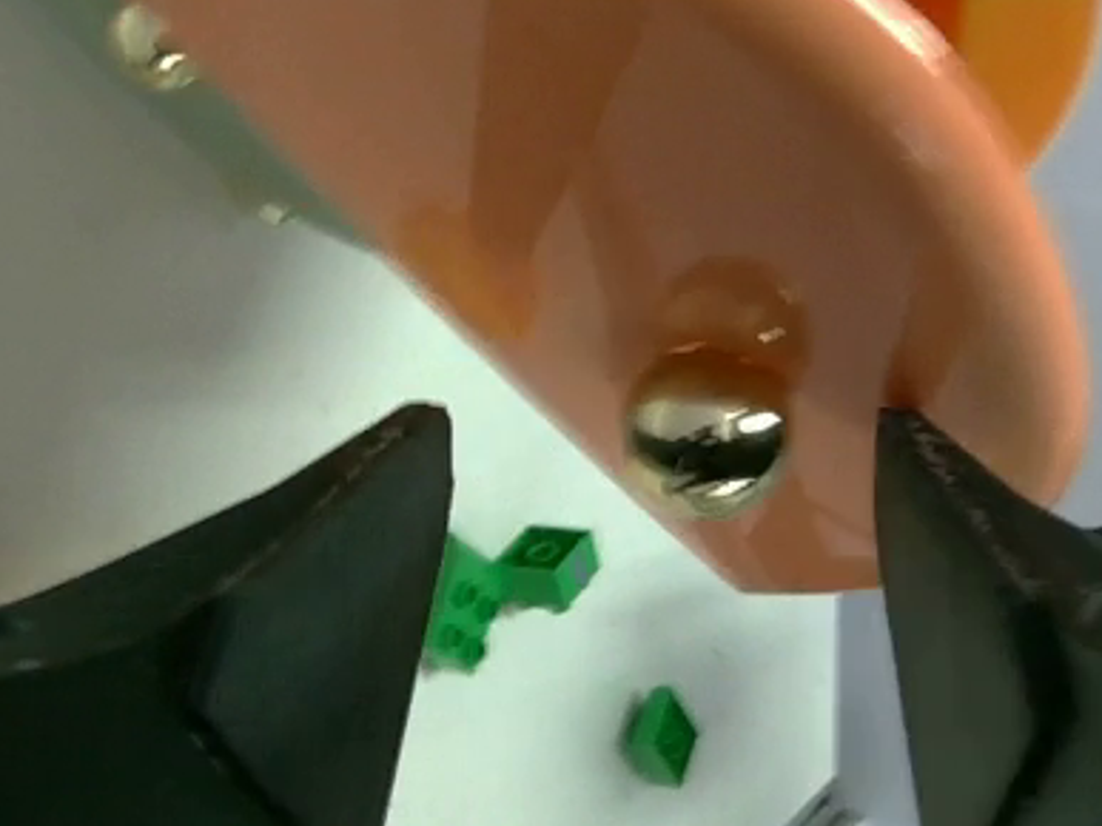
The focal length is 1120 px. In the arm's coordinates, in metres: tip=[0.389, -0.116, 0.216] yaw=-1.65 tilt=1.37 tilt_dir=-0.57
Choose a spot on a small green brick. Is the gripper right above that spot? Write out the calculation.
Small green brick: pixel (656, 736)
Where the gripper would land: (655, 430)
Gap right in the picture ≈ 0.381 m
Gap up in the picture ≈ -0.130 m
Picture right, in the arm's axes = (cos(yaw), sin(yaw)) = (cos(-1.65), sin(-1.65)) = (-0.079, -0.997)
Picture up, in the arm's axes = (-sin(yaw), cos(yaw)) = (0.997, -0.079)
Move = gap right × picture right + gap up × picture up = 0.381 × (-0.079, -0.997) + (-0.130) × (0.997, -0.079) = (-0.160, -0.370) m
New position = tip + move = (0.389, -0.116) + (-0.160, -0.370) = (0.229, -0.486) m
Length of the move = √((-0.160)² + (-0.370)²) = 0.403 m
Lined up (within 0.02 m)? 0.403 ≥ 0.02, so no
